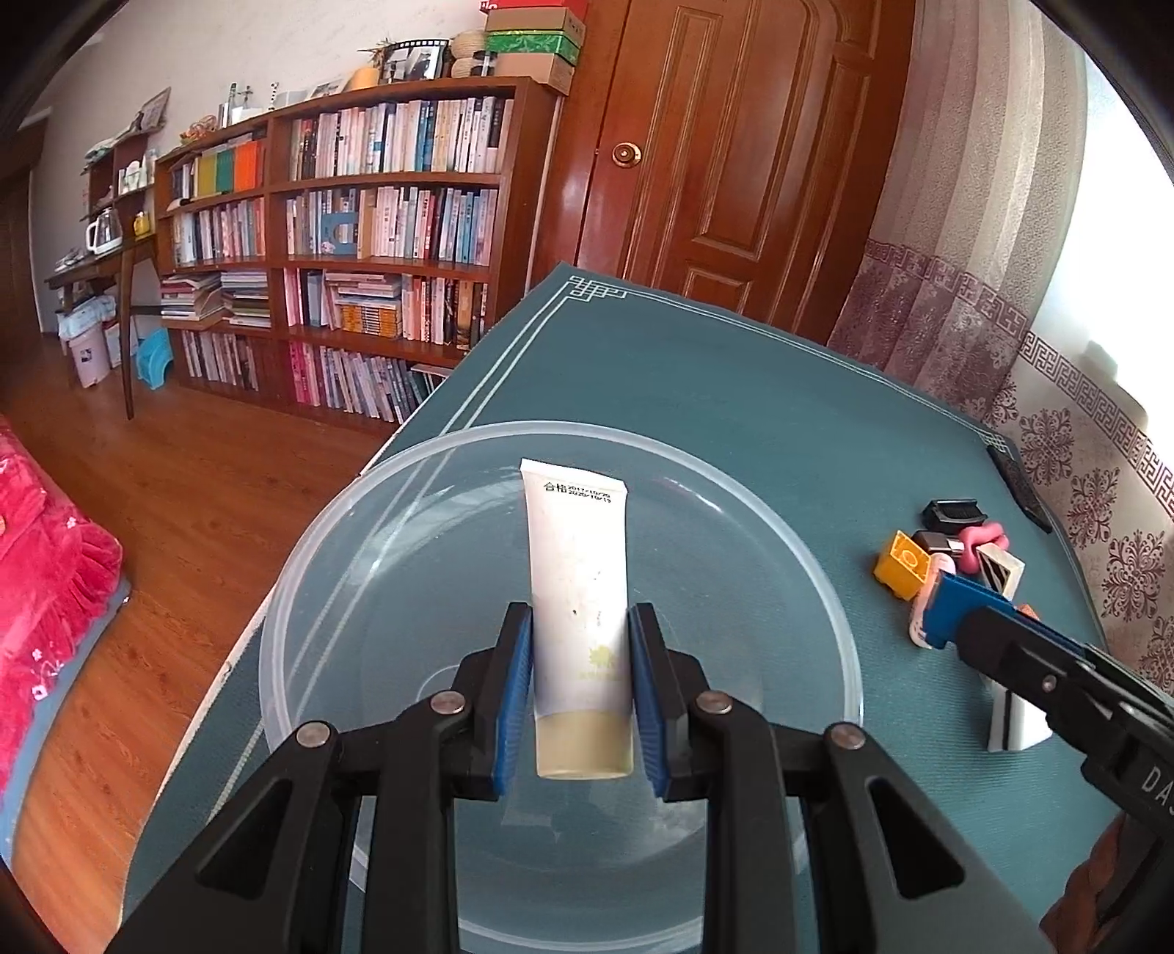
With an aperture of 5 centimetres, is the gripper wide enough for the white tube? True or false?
True

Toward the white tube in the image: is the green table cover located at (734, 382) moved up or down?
down

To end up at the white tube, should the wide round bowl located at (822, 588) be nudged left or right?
left

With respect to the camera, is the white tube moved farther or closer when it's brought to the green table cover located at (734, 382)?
farther

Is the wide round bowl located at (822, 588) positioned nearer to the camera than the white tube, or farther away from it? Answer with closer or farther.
farther

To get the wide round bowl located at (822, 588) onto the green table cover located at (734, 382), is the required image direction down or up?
up

